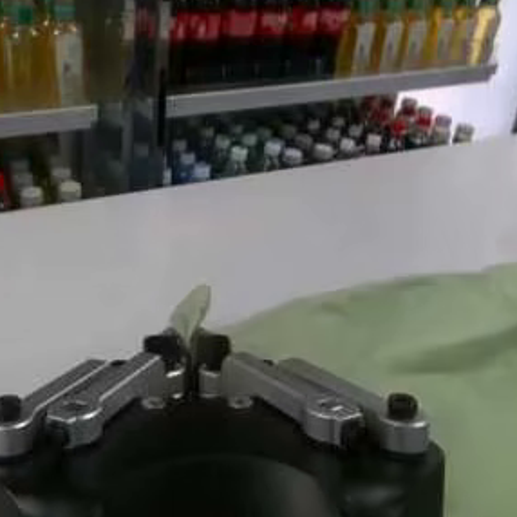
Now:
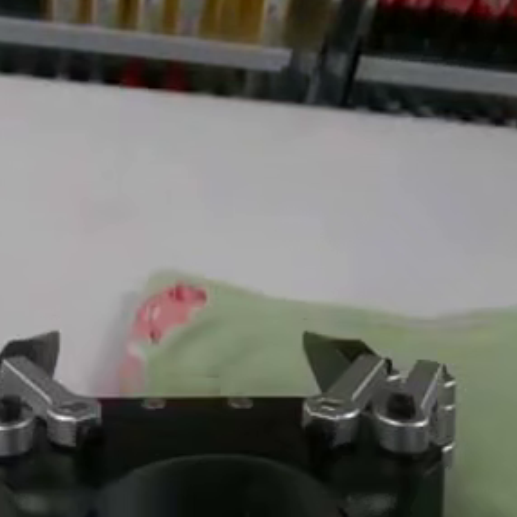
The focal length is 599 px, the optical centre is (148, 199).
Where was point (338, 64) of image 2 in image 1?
[147, 107]
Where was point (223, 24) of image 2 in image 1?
[19, 93]
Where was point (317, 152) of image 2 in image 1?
[157, 264]
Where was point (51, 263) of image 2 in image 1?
out of view
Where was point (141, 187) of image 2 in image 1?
out of view
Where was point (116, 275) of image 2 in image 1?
out of view
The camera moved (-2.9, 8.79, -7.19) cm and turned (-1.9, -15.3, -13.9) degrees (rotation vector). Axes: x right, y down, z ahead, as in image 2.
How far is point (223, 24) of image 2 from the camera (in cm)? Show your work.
Match in image 1: (19, 93)
Lens distortion: small
Corrected for the turn = (19, 93) rotated by (1.9, 15.3, 13.9) degrees = (210, 66)
Disparity in y = 66 - 24 = 42 px
Pixels from centre = 66 - 199 = -133 px
Depth = (focal length · move down - pixels from centre · move ahead) / disparity = (599 · 8.79 - (-133) · (-7.19)) / 42 = (5265.21 - 956.27) / 42 = 4308.94 / 42 = 102.6 cm
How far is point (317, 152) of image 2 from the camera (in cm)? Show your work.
Match in image 1: (157, 264)
Lens distortion: small
Corrected for the turn = (157, 264) rotated by (1.9, 15.3, 13.9) degrees = (305, 266)
Disparity in y = 266 - 152 = 114 px
Pixels from centre = 266 - 199 = 67 px
Depth = (focal length · move down - pixels from centre · move ahead) / disparity = (599 · 8.79 - 67 · (-7.19)) / 114 = (5265.21 - (-481.73)) / 114 = 5746.94 / 114 = 50.4 cm
